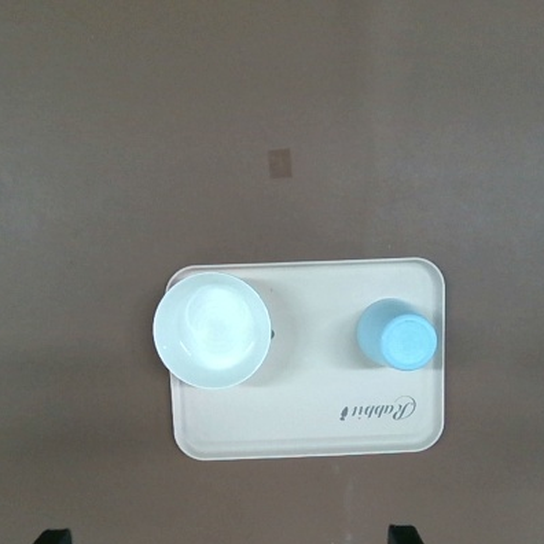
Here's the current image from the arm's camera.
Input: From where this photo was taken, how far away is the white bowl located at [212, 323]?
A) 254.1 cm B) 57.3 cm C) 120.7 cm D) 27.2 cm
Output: B
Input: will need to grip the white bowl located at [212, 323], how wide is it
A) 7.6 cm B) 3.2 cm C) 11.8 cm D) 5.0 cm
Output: C
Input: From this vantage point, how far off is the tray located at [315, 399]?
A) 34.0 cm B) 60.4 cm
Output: B
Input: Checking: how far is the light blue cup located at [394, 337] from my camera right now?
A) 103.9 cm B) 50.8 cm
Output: B
